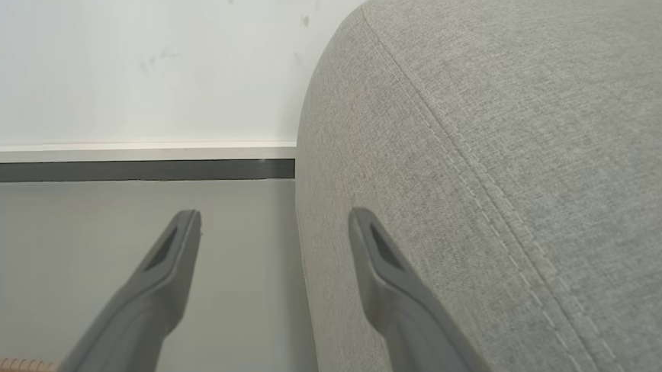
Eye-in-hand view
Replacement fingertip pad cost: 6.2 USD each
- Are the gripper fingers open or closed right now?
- Open
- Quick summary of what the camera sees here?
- A rounded grey fabric-upholstered piece with stitched seams sits by a white wall and a plain grey surface, with two gripper fingers in the foreground.
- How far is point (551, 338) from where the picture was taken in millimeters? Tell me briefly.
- The depth is 102mm.
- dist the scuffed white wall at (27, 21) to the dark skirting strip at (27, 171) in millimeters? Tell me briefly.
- roughly 227mm
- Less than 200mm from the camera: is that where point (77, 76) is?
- Nope
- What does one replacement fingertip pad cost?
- One replacement fingertip pad costs 6.2 USD.
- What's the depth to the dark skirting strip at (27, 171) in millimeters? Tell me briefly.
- It's about 500mm away.
